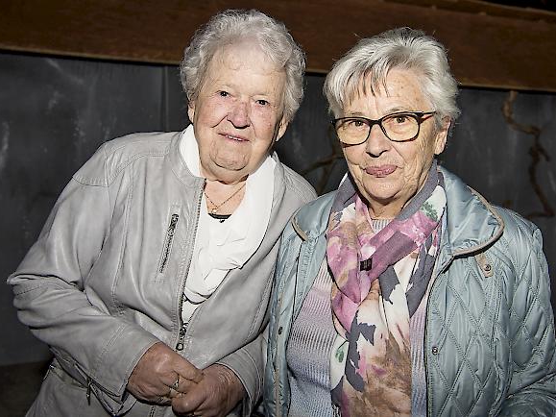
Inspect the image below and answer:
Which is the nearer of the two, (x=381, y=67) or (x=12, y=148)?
(x=381, y=67)

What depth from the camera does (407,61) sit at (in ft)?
4.61

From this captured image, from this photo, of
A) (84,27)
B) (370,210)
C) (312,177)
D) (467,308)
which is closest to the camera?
(467,308)

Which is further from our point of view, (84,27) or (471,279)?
(84,27)

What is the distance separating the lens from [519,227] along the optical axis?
1.36m

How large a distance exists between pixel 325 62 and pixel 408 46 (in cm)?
178

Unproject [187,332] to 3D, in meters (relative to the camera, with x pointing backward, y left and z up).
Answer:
(-1.48, 0.25, -0.34)

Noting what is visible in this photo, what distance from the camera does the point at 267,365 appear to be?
5.17 ft

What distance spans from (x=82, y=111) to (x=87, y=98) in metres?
0.08

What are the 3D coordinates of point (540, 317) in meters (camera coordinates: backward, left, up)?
(-1.31, -0.65, -0.27)

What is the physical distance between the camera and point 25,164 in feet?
9.46

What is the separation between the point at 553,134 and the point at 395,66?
3.22 metres

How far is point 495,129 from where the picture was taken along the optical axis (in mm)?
3897

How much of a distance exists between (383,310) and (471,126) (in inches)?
111

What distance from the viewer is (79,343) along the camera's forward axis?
4.60 feet

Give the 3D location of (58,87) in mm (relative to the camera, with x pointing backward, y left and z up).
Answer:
(-2899, 1187, 651)

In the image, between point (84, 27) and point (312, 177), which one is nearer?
point (84, 27)

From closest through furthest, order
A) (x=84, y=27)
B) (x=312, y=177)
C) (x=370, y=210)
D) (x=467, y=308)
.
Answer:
(x=467, y=308) → (x=370, y=210) → (x=84, y=27) → (x=312, y=177)

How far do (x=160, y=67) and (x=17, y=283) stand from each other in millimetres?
1899

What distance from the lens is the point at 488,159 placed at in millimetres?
3893

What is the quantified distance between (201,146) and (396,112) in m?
0.56

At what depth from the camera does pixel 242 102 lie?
1.52 m

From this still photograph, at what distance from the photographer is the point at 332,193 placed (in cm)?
170
